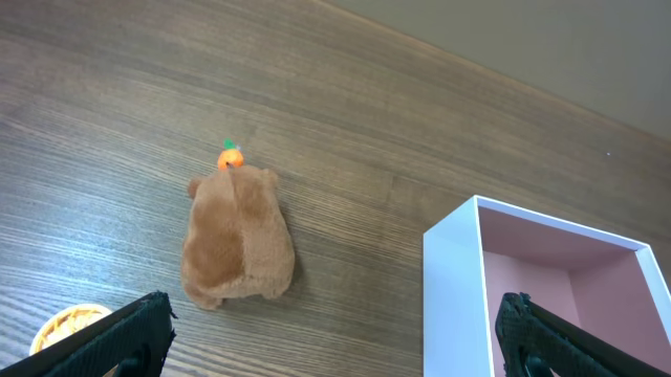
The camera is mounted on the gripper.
Prompt: how far away is the plush from the camera in this shot
Response: 21.9 centimeters

Prompt: Not the length, the width: how wide is the plush?
Response: 7.0 centimeters

